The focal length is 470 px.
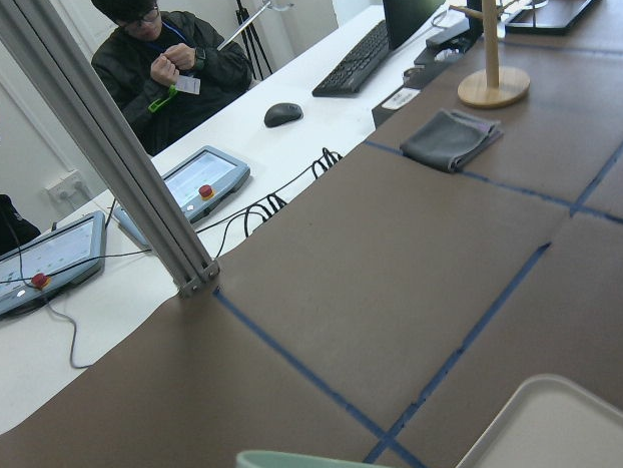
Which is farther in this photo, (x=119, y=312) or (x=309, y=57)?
(x=309, y=57)

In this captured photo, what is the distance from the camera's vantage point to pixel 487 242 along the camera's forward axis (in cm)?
62.1

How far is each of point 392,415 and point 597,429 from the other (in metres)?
0.189

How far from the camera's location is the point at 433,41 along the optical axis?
1.274 meters

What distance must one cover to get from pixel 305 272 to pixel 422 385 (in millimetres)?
245

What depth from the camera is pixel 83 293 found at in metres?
0.990

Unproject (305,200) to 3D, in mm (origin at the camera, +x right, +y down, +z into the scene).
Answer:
(-9, -57, 807)

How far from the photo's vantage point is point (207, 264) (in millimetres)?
715

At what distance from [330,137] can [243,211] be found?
297 mm

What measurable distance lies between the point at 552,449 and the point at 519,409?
0.044 metres

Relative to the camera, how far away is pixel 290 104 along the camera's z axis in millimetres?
1274

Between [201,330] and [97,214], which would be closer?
[201,330]

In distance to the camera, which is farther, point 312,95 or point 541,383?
point 312,95

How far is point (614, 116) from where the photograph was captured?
728 mm

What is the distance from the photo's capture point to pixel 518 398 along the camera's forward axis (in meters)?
0.458

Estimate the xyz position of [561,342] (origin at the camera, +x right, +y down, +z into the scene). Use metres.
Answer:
(0.265, 0.115, 0.491)

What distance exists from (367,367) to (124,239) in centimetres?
76.2

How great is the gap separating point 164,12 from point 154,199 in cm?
136.8

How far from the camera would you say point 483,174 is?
0.722m

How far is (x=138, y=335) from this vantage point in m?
0.689

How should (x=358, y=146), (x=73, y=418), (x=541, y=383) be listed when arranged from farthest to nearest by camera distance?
(x=358, y=146) > (x=73, y=418) > (x=541, y=383)

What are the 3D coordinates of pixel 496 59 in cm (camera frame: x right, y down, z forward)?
(32.9, -31.0, 83.0)

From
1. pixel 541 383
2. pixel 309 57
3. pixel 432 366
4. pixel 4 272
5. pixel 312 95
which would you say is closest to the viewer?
pixel 541 383
